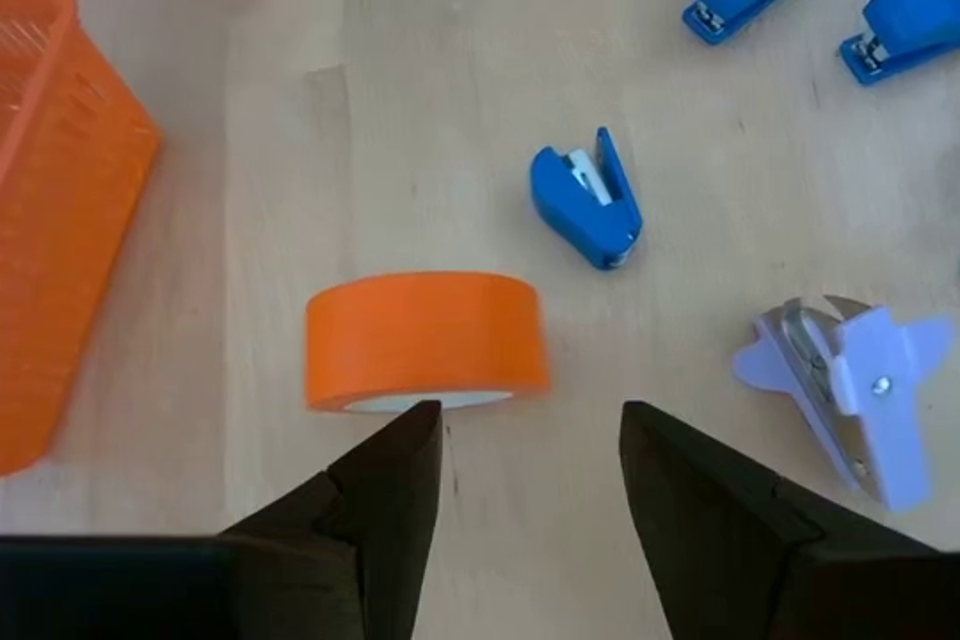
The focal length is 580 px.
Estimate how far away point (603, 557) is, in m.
0.161
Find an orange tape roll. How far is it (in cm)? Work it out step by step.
Pixel: (418, 336)
Endpoints: (306, 349), (541, 333)
Apparent size = √((541 − 306)² + (349 − 333)²) = 236 px
Physical size ≈ 5.3 cm
Distance = focal length × physical size ÷ apparent size = 580 × 5.3 ÷ 236 = 13.0 cm
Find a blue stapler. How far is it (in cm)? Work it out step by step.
Pixel: (580, 185)
Endpoints: (546, 220), (630, 190)
Apparent size = √((630 − 546)² + (220 − 190)²) = 89 px
Physical size ≈ 2.5 cm
Distance = focal length × physical size ÷ apparent size = 580 × 2.5 ÷ 89 = 16.3 cm
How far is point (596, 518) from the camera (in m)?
0.163
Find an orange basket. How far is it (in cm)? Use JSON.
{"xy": [31, 136], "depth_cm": 15.2}
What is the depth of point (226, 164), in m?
0.205
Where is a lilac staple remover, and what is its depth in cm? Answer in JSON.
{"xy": [848, 363], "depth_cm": 12.4}
